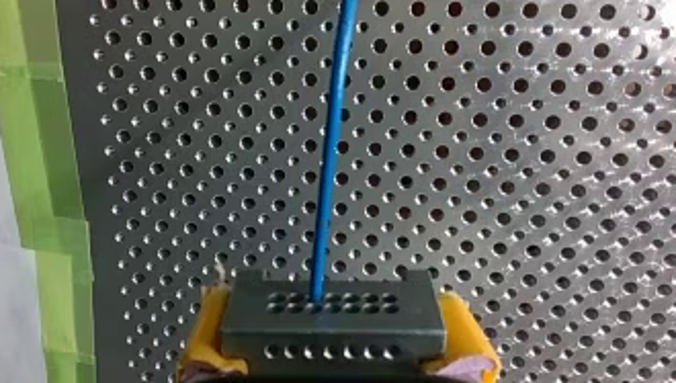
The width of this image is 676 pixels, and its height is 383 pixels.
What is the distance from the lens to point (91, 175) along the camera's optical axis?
40.3cm

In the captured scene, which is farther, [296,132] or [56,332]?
[56,332]

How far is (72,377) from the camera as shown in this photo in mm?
457

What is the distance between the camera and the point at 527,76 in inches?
13.89

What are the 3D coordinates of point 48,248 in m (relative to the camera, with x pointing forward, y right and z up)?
(0.425, -0.202, -0.040)

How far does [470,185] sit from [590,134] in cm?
7.3

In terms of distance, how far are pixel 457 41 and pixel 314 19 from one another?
0.08 m

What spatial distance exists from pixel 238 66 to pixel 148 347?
0.704ft

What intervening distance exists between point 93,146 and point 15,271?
4.67 inches

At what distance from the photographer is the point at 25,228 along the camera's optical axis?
0.42 meters

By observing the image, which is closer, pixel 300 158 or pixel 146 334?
pixel 300 158

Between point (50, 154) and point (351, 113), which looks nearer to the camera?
point (351, 113)

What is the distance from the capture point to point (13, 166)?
409mm

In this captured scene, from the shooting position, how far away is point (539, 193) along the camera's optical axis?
374 millimetres

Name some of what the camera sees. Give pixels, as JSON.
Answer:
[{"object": "blue cable", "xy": [332, 134]}, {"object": "connector", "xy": [332, 318]}]

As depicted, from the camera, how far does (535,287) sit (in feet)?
1.28

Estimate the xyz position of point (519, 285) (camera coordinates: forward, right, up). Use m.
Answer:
(0.392, 0.115, -0.060)

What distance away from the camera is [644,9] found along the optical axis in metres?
0.34
